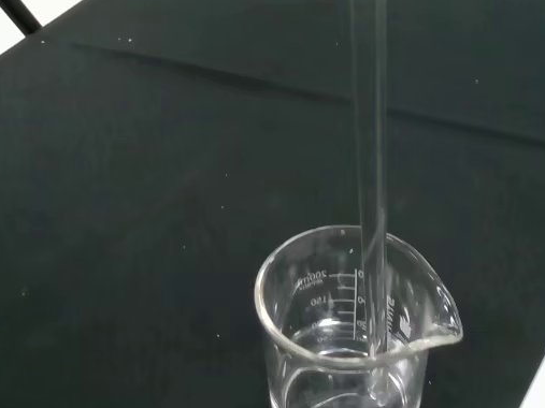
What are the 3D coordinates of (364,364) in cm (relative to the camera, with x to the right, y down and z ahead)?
(3.0, 5.3, 21.4)

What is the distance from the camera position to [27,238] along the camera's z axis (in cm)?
41.0

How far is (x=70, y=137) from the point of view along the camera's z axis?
486 millimetres

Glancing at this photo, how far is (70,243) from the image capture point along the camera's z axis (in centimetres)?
40.4

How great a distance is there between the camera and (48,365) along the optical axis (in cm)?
33.9

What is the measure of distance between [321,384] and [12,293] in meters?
0.213

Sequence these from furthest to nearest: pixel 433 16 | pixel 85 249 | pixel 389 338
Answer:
pixel 433 16, pixel 85 249, pixel 389 338

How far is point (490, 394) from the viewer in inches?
12.26

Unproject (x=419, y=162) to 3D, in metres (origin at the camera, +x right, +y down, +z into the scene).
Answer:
(0.098, -0.028, 0.440)

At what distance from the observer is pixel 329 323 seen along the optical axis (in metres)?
0.298

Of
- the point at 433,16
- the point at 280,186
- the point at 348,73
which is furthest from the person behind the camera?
the point at 433,16

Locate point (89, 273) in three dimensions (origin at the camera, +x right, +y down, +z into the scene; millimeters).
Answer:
(-107, 41, 385)

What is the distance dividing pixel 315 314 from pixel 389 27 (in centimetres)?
35.8

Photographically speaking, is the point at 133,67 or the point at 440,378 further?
the point at 133,67

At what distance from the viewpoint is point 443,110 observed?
48.2 centimetres

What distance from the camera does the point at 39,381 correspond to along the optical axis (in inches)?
13.08

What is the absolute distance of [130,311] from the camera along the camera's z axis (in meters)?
0.362

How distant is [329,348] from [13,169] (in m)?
0.277

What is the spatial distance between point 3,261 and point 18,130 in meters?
0.138

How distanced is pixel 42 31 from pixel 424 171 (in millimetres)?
383

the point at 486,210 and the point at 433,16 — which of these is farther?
the point at 433,16

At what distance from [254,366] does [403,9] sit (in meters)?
0.392

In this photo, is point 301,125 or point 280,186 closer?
point 280,186
